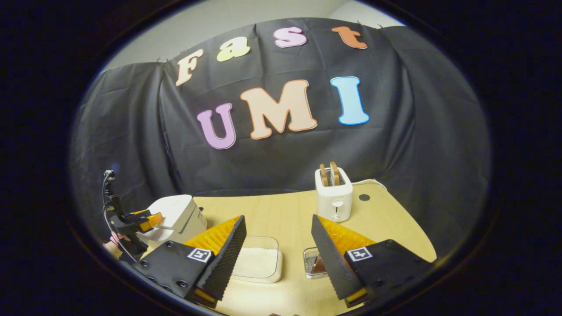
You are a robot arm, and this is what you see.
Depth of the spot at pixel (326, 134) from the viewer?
26.9 inches
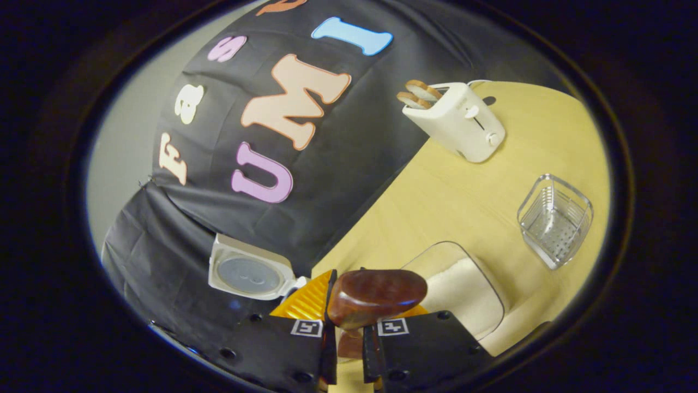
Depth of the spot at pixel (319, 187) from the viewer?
27.8 inches
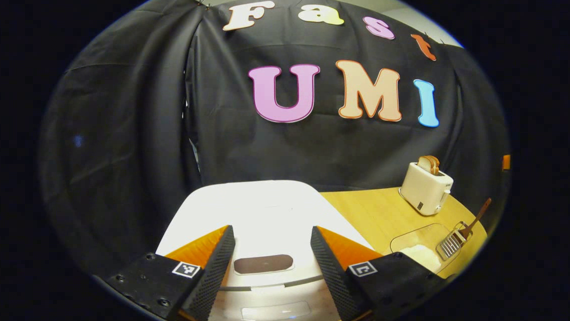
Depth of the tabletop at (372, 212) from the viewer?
17.9 inches
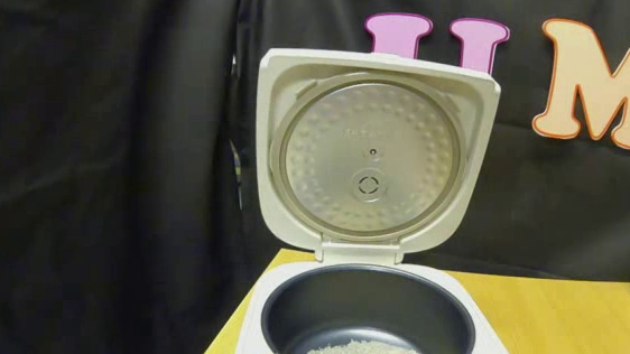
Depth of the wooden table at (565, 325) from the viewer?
17.0 inches
